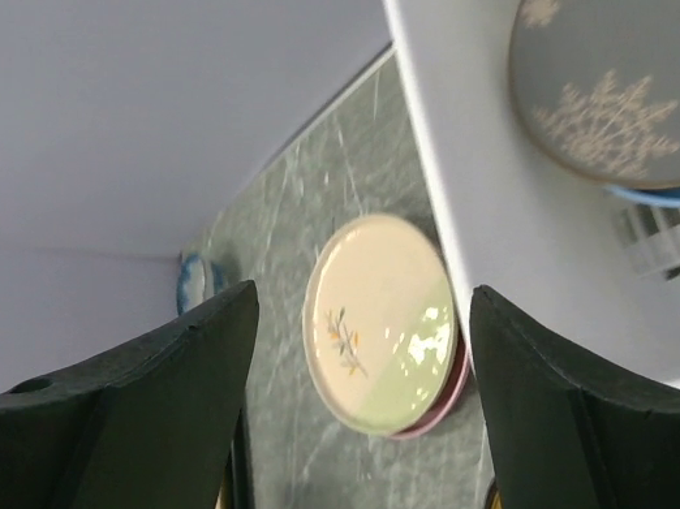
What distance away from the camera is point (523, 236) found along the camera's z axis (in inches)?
11.58

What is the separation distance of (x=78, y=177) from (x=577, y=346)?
813 millimetres

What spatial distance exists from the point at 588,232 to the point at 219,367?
0.291 meters

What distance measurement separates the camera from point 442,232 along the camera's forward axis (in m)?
0.273

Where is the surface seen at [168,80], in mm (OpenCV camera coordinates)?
(-202, -207, 612)

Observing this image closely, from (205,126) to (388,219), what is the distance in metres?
0.343

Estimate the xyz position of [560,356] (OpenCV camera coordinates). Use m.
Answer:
(0.039, 0.018, 0.089)

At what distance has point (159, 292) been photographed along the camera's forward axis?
105.9 centimetres

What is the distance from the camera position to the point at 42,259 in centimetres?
95.6

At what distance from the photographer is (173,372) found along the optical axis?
0.094 metres

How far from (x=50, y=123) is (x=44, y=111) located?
2.4cm

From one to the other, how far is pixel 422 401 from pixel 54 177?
62.7 centimetres

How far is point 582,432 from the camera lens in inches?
2.48

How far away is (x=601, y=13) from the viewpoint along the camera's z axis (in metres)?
0.294

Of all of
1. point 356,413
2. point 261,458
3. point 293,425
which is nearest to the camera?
point 356,413

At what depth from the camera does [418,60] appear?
1.023 ft

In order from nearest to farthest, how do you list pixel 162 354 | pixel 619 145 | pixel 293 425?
1. pixel 162 354
2. pixel 619 145
3. pixel 293 425

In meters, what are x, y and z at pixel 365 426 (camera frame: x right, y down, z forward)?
(0.025, 0.164, 0.497)

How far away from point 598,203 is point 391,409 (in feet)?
0.848

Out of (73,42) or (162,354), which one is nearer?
(162,354)

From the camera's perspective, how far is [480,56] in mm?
345

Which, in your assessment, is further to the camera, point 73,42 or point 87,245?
point 87,245

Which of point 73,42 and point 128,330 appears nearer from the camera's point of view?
point 73,42
